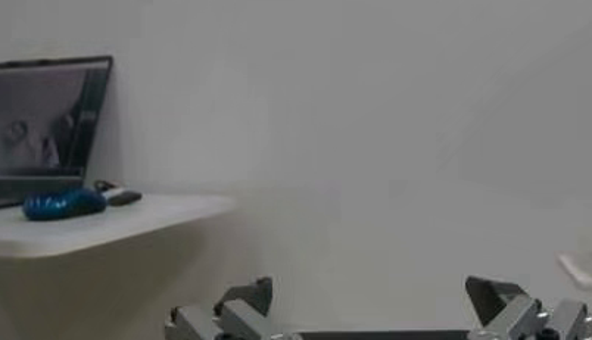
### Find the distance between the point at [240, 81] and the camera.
70.1 cm

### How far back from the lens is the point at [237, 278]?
71.4 cm

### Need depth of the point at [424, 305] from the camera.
64.2 cm

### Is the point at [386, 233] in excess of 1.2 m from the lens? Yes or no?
no

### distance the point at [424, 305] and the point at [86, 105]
56.2 cm

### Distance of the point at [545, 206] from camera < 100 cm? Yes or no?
yes

